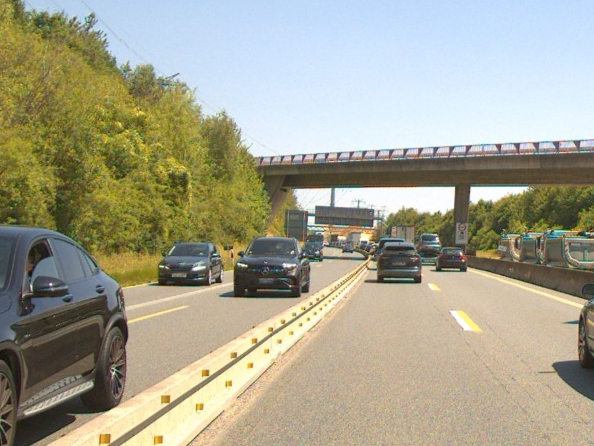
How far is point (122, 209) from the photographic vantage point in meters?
48.5

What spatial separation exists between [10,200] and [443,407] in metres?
27.9

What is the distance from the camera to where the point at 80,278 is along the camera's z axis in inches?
401

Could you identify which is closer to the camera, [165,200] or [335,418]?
[335,418]

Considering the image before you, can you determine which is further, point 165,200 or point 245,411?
point 165,200

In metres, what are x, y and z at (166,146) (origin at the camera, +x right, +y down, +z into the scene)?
(-7.34, -4.12, 62.58)

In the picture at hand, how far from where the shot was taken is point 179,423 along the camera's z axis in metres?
8.05

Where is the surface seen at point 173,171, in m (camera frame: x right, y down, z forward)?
(-6.57, -2.63, 59.16)

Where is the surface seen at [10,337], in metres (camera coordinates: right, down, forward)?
(-2.02, 0.78, 7.93)

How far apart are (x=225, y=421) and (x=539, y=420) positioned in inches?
108

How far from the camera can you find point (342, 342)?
54.7 feet

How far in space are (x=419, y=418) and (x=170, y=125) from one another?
63787mm

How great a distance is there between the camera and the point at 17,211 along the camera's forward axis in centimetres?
3684

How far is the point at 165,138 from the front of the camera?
62349 millimetres

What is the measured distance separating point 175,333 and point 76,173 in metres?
26.0

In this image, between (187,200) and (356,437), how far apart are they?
171 ft

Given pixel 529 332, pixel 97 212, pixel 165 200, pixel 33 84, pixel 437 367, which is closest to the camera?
pixel 437 367

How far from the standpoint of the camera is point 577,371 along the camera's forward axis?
43.2 ft

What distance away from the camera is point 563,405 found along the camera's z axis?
10.2m

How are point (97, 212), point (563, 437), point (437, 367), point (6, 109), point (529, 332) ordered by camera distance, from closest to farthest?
point (563, 437)
point (437, 367)
point (529, 332)
point (6, 109)
point (97, 212)

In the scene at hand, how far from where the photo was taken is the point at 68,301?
892 centimetres

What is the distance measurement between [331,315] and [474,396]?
12149mm

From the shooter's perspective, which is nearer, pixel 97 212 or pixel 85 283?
pixel 85 283
